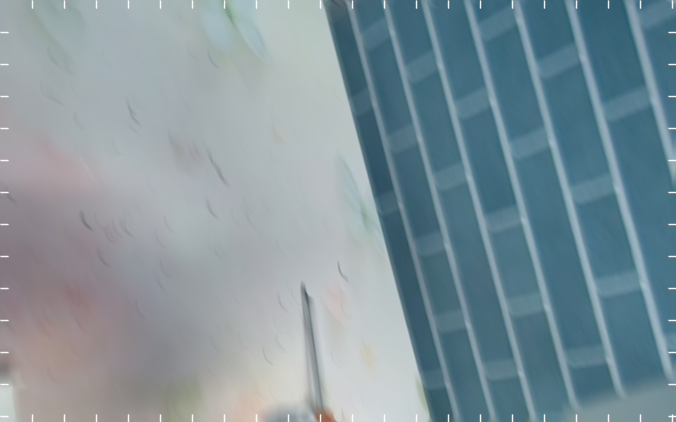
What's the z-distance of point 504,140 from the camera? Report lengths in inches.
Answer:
25.0
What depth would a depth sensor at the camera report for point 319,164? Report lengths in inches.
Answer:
20.6
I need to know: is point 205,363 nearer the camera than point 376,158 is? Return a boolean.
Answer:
True
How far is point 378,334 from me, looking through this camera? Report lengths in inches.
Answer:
20.8
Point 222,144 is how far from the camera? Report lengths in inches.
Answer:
15.3
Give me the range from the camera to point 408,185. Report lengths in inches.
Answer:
26.8
